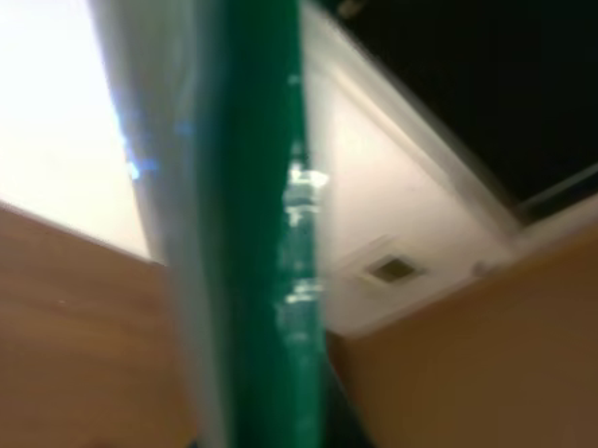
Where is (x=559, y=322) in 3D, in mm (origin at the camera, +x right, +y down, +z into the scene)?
(391, 148, 674)

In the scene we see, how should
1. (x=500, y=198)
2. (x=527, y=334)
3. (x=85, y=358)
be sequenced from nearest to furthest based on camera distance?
(x=85, y=358), (x=500, y=198), (x=527, y=334)

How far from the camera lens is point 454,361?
753 millimetres

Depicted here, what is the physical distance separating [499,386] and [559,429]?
92 mm

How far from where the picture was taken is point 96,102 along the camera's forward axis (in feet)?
1.305

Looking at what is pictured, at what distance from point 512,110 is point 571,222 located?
28.3 centimetres

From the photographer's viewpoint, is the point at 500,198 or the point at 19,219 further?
the point at 500,198

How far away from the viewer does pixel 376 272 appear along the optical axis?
0.708 m

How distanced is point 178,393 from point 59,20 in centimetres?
43.5

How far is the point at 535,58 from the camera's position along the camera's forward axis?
460 mm

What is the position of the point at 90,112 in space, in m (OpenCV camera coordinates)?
(-0.199, -0.107, 0.405)

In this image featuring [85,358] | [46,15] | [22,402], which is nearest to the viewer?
[46,15]

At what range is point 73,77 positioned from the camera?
14.72 inches

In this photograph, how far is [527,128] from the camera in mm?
531

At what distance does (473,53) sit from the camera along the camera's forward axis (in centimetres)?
44.4

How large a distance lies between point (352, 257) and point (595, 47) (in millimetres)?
387

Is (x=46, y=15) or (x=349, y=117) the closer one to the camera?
(x=46, y=15)

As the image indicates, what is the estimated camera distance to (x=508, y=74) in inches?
18.48

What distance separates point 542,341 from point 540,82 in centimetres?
40.2

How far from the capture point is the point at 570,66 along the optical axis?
473 mm

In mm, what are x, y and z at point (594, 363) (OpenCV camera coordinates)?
(415, 197, 633)

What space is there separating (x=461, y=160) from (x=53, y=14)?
45.7 cm

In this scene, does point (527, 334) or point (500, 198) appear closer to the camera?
point (500, 198)
